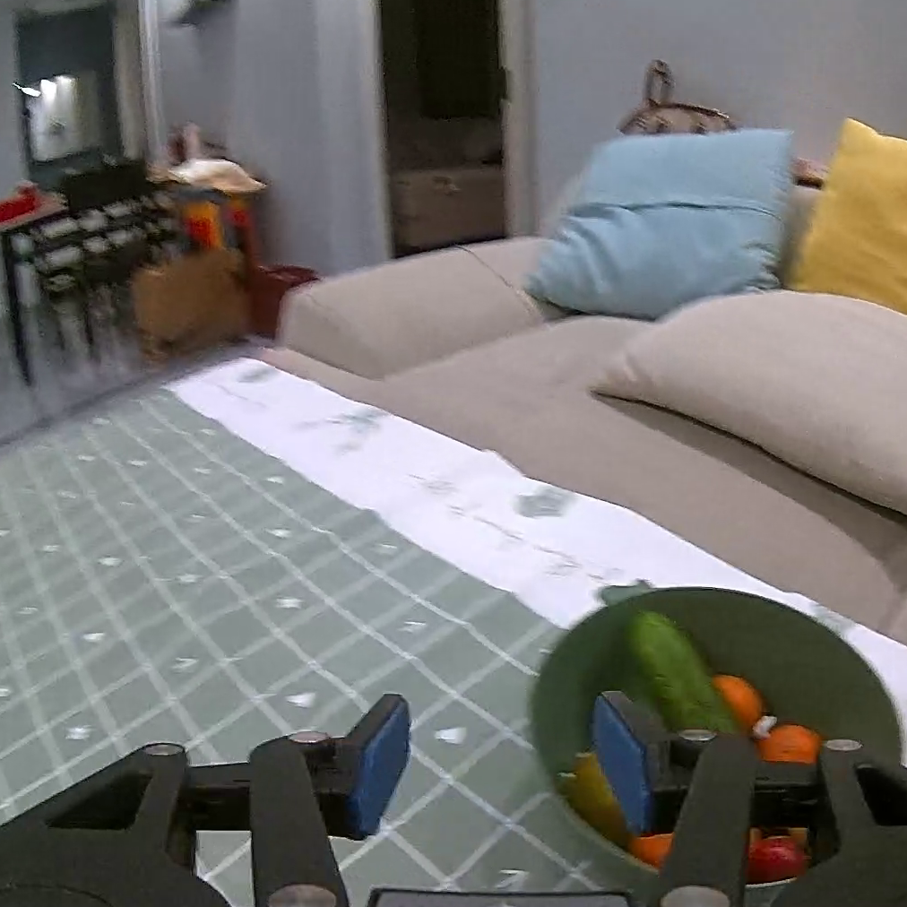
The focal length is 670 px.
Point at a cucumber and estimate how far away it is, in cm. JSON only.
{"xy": [678, 680], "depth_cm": 34.6}
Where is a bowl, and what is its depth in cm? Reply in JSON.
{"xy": [808, 677], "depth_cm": 35.9}
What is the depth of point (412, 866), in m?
0.33
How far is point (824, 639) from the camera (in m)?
0.35
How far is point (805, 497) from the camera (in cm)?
61.0
